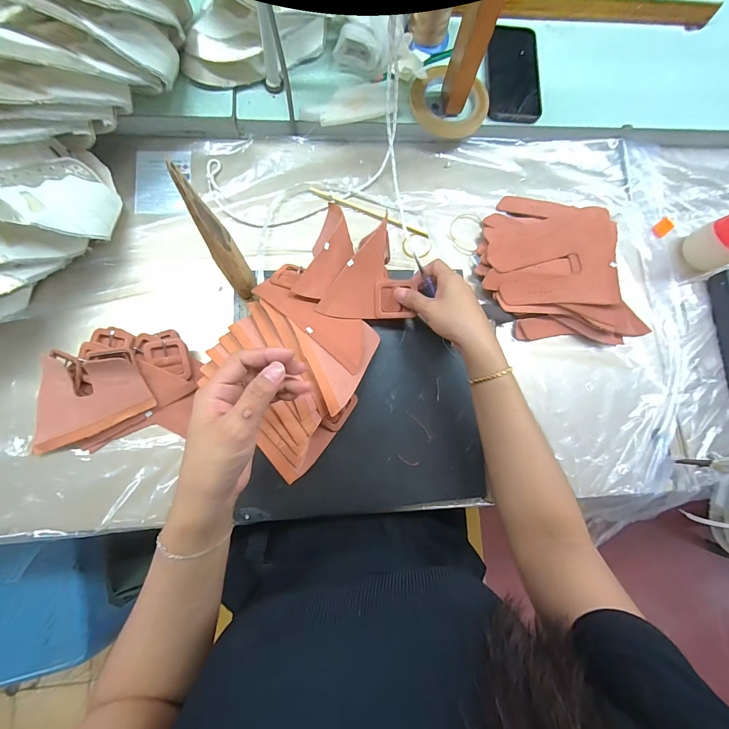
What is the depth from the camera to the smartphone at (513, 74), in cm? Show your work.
Edges: (511, 26), (515, 123)
Actual span parallel to the image plane ≈ 14.7 cm
Span in the image = √((515 - 511)² + (123 - 26)²) = 97 px
Focal length ≈ 340 px
Distance = focal length · actual span / span in the image = 340 · 14.7 / 97 = 51.5 cm
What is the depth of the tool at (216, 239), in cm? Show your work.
Edges: (166, 160), (252, 299)
Actual span parallel to the image plane ≈ 16.1 cm
Span in the image = √((252 - 166)² + (299 - 160)²) = 163 px
Distance = focal length · actual span / span in the image = 340 · 16.1 / 163 = 33.6 cm
